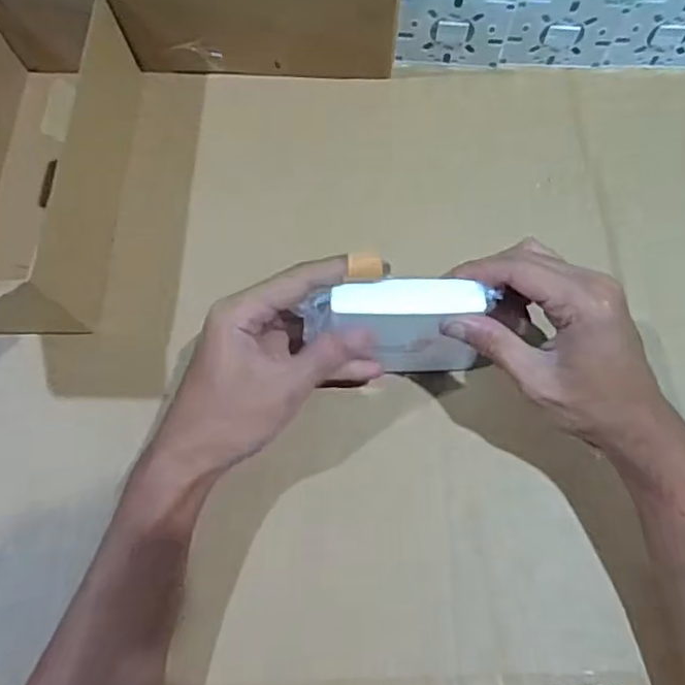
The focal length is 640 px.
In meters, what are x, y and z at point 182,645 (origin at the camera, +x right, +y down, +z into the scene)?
(-0.086, 0.160, 0.382)

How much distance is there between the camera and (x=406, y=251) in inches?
17.89

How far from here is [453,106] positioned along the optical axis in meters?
0.47

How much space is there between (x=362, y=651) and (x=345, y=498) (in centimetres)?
8.0

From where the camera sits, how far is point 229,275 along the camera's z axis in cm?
44.5

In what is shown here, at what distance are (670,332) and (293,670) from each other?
32.1 cm

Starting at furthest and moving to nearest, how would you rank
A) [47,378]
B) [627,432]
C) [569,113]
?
[569,113], [47,378], [627,432]

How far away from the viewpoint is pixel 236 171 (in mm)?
453

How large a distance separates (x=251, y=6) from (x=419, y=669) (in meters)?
0.43

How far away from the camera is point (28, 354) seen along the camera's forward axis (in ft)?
1.43

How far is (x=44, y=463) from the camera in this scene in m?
0.42

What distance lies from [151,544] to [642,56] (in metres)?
0.50

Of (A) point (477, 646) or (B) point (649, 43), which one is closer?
(A) point (477, 646)

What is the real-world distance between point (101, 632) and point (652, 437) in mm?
284

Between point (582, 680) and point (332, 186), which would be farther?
point (332, 186)

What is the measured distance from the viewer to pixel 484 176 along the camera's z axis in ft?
1.51

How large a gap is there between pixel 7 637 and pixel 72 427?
0.11 meters

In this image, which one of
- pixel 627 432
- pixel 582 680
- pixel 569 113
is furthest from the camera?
pixel 569 113

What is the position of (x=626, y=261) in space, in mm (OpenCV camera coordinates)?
(209, -62, 454)

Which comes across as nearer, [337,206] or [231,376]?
[231,376]

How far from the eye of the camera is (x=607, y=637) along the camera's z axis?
383 millimetres

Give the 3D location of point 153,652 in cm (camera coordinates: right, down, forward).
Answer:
(-9.1, 14.7, 34.4)

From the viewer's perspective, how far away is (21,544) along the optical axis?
0.41 metres
